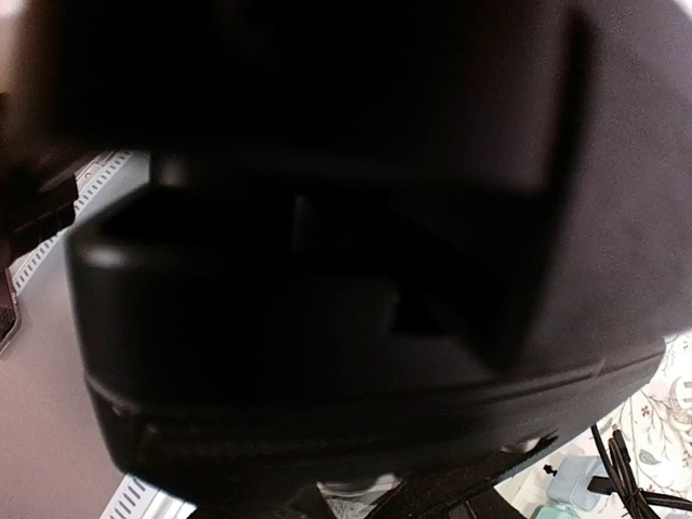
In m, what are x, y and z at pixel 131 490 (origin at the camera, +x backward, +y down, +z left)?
(-0.272, 0.231, 0.215)

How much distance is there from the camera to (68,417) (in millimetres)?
308

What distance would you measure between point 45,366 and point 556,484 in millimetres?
559

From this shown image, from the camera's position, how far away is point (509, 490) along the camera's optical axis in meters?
0.248

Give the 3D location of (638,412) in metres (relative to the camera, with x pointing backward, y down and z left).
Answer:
(-0.275, 0.160, -0.300)

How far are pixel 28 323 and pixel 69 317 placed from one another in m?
0.087

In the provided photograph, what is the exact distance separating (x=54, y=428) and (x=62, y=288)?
7.47 inches

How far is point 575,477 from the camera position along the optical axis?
0.674 ft

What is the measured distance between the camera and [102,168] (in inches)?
19.93

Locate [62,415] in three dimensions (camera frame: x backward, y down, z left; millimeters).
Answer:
(-309, 182, 329)

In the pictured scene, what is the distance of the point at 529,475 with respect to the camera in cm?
24.1

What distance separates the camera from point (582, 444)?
0.265 meters

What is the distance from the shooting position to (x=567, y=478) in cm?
21.6

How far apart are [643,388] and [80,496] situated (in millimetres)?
611

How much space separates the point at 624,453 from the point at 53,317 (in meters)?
0.614

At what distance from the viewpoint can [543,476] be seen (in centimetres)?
23.8

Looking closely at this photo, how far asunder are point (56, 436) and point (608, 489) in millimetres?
530

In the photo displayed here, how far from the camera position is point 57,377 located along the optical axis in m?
0.333

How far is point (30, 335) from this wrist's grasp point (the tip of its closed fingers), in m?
0.507
